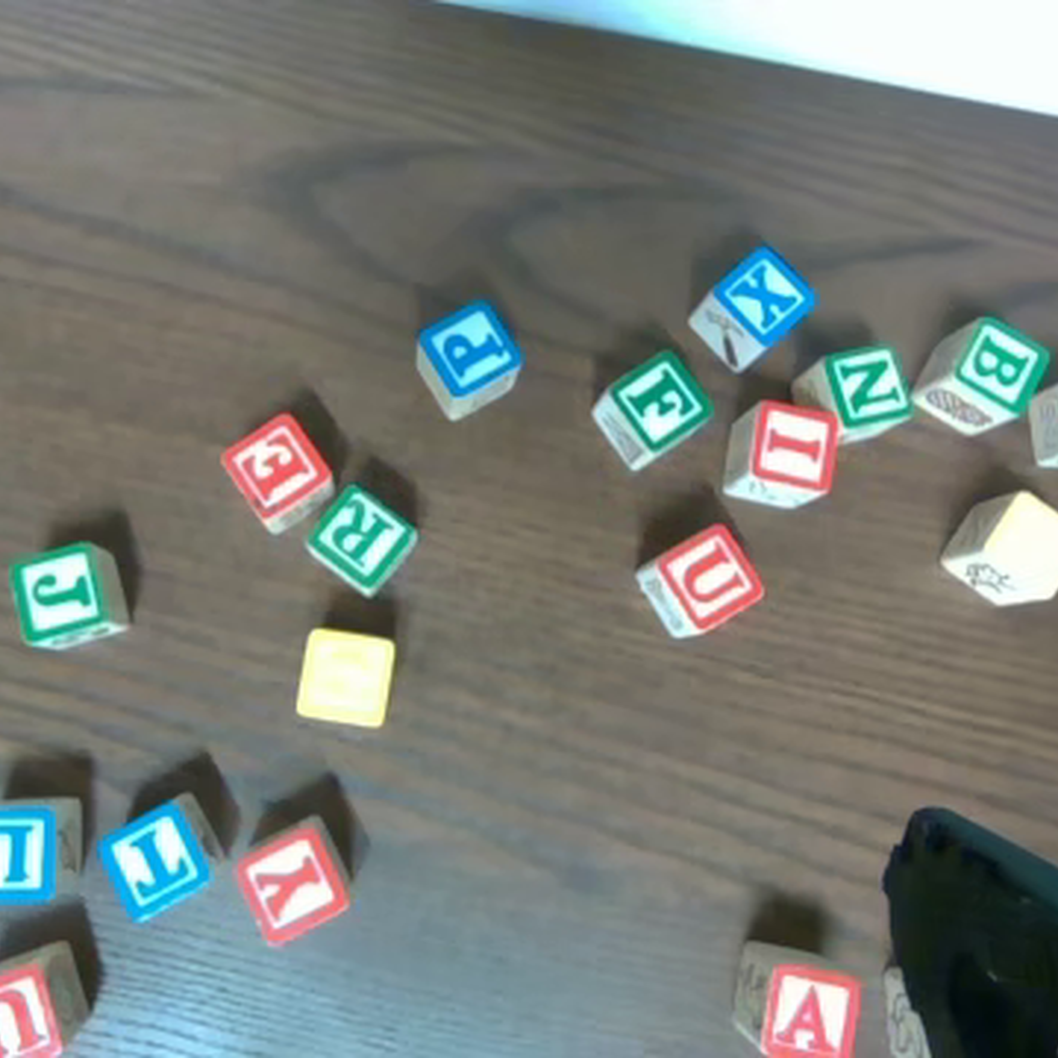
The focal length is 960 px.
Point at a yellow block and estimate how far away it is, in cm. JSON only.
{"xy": [345, 659], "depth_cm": 33.2}
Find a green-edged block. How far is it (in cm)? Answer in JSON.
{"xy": [365, 539], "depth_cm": 33.9}
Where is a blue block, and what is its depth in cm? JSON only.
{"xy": [157, 862], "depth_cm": 32.0}
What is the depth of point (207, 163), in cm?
39.4
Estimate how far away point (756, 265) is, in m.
0.359
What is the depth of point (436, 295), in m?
0.387
